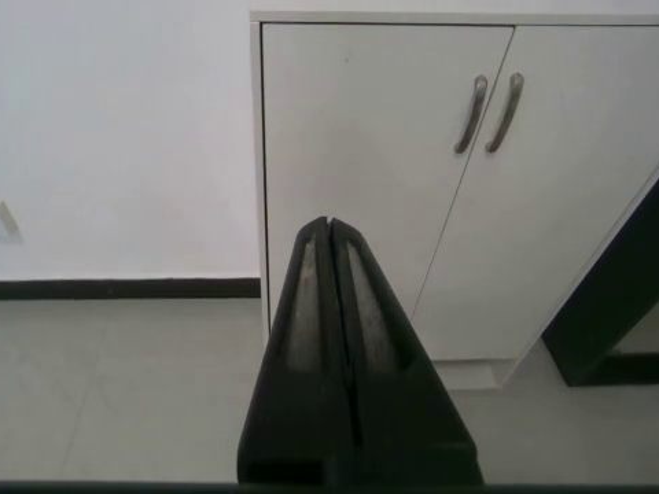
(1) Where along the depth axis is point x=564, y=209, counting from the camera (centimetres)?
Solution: around 64 centimetres
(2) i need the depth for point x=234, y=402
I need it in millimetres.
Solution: around 933 millimetres
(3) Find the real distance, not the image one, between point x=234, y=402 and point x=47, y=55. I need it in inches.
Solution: around 28 inches
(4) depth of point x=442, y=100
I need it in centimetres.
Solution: around 49 centimetres
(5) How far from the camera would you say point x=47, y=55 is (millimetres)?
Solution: around 672 millimetres
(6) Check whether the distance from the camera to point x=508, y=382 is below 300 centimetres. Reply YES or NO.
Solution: YES
